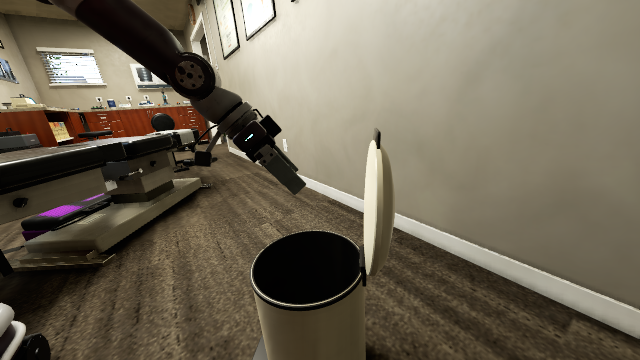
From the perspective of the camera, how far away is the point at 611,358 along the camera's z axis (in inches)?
22.53

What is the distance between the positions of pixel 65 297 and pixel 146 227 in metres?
0.572

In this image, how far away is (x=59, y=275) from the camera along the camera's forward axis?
1060 millimetres

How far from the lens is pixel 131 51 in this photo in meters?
0.309

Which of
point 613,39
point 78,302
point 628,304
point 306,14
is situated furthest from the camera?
point 306,14

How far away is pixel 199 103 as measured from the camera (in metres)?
0.339

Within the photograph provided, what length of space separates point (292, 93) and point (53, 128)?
11.898ft

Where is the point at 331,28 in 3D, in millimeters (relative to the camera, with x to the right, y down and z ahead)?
(65, -859, 1277)

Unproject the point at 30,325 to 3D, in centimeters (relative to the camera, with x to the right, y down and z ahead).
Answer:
(-103.2, 51.9, 80.4)

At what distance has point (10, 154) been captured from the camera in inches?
40.15

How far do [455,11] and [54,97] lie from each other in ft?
20.758

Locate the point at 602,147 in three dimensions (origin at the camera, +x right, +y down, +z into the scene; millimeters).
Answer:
(736, -85, 587)

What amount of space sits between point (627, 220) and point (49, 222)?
2507mm

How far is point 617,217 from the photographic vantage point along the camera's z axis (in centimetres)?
59.5

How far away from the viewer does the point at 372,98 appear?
1160 millimetres

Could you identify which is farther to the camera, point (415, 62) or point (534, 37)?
point (415, 62)

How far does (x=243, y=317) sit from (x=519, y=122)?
1103 millimetres

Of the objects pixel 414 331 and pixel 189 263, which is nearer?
pixel 414 331

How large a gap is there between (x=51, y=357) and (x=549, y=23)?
173.4cm

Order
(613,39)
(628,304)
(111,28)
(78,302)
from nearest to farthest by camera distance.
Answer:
(111,28)
(613,39)
(628,304)
(78,302)

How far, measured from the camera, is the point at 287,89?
1847 mm

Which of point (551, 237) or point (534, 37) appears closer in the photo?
point (534, 37)

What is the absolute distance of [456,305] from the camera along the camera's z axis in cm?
75.0
